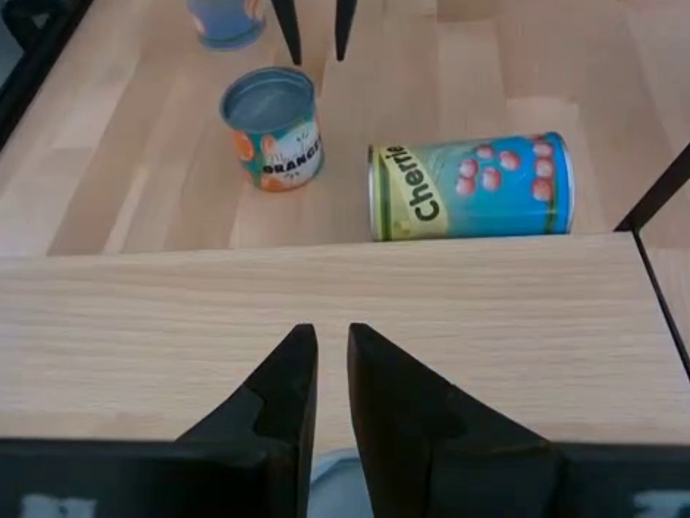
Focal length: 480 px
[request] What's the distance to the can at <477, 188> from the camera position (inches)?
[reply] 9.4 in
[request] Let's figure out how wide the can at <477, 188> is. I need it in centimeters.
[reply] 5.1 cm
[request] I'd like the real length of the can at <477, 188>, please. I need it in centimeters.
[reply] 9.7 cm
